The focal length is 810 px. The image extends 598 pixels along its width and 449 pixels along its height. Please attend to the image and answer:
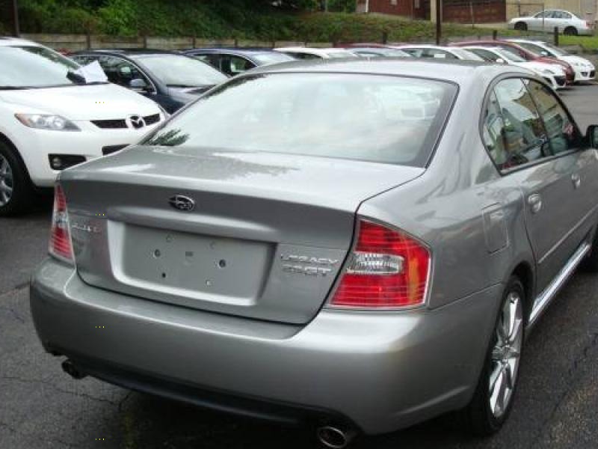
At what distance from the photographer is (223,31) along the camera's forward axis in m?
36.4

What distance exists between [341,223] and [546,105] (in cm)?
251

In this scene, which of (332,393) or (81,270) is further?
(81,270)

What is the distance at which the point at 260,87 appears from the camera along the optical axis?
4.10 m

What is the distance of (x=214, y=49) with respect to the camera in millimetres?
14862

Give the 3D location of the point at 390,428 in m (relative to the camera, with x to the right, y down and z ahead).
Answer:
(0.32, 0.70, 2.79)

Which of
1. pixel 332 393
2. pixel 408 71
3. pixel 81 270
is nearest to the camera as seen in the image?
pixel 332 393

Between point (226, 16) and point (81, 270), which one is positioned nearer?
point (81, 270)

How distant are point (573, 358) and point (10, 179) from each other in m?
5.46

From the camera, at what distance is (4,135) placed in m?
7.62

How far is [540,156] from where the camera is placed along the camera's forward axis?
4.22m

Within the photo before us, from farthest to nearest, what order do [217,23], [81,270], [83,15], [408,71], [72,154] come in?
[217,23] → [83,15] → [72,154] → [408,71] → [81,270]

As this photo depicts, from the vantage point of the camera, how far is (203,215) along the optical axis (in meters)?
2.89

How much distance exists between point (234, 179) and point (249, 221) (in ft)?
0.70

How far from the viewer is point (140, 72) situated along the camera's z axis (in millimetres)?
11300

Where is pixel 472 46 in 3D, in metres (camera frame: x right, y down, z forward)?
(5.27, -5.40, 24.55)

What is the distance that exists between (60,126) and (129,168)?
4664 mm

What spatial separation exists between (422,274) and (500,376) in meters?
0.92

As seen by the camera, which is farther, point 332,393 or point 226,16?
point 226,16

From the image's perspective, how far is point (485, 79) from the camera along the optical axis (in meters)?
3.81

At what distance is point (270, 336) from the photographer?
9.04 feet

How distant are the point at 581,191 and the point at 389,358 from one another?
2591mm

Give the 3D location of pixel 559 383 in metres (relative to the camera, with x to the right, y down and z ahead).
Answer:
(1.29, 0.79, 3.96)
